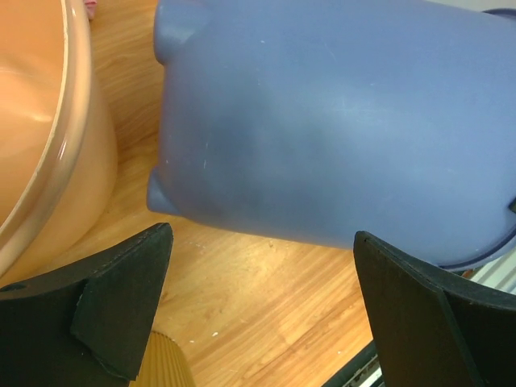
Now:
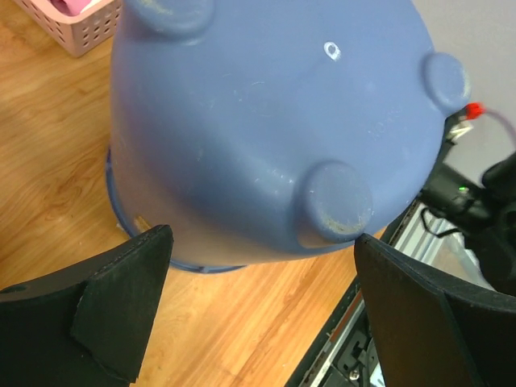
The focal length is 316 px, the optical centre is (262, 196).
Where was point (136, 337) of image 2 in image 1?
on the gripper
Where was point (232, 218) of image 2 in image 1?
moved
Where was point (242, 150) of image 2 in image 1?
moved
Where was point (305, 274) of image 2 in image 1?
hidden
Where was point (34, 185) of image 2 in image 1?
[153, 107]
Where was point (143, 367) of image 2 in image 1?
[205, 305]
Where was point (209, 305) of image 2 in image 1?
[279, 265]
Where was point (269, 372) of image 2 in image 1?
[323, 355]
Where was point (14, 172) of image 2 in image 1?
[140, 91]
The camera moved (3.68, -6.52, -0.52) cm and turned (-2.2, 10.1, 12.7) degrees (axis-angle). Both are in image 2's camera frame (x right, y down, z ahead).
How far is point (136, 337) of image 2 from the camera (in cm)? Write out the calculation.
Same point in image 1: it moves with the camera, so can't triangulate
Depth by eye ≈ 11.0 cm
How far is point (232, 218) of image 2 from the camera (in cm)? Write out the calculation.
Same point in image 1: it moved, so can't triangulate
Depth by eye ≈ 14.6 cm
